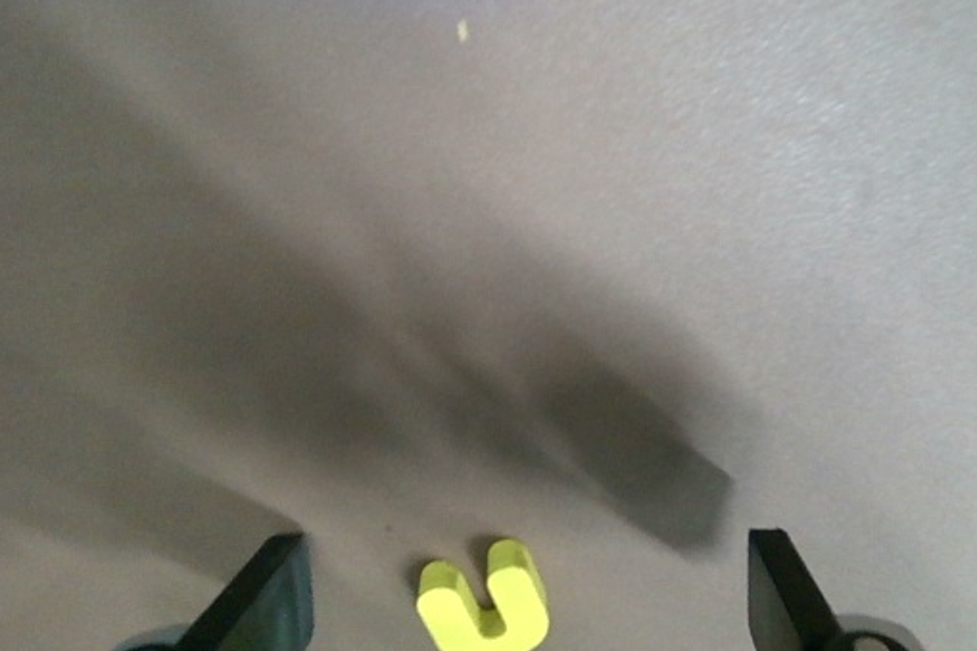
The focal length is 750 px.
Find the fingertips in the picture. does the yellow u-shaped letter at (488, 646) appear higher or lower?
lower

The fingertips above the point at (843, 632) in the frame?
yes

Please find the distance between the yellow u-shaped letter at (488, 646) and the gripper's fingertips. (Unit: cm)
2.3cm

